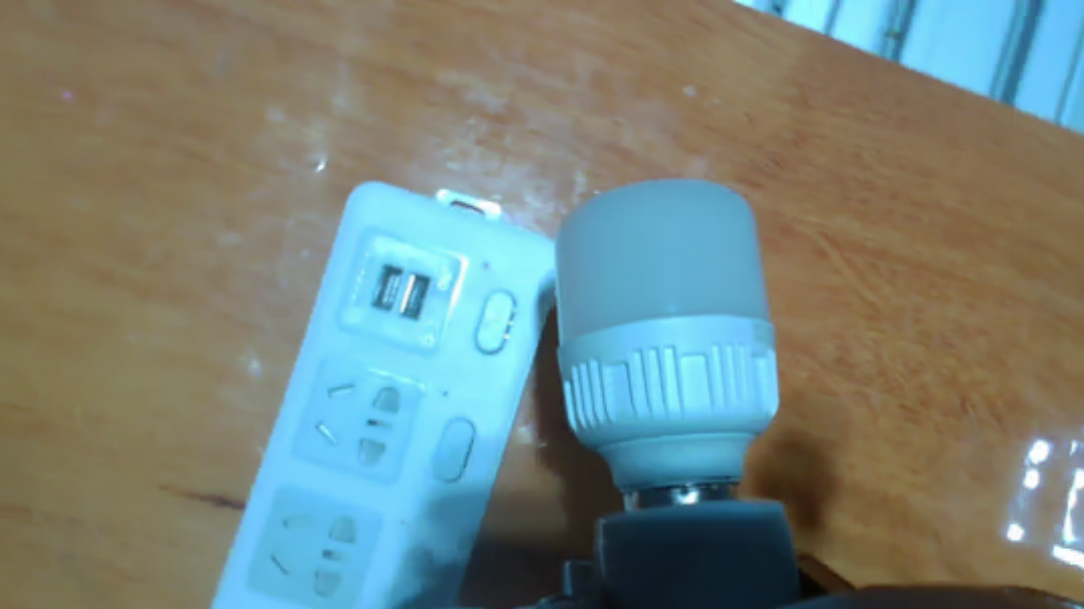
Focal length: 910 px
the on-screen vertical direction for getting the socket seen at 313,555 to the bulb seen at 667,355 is up
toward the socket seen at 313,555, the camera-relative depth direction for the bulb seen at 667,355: farther
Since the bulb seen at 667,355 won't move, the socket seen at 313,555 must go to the right in the image to meet it.
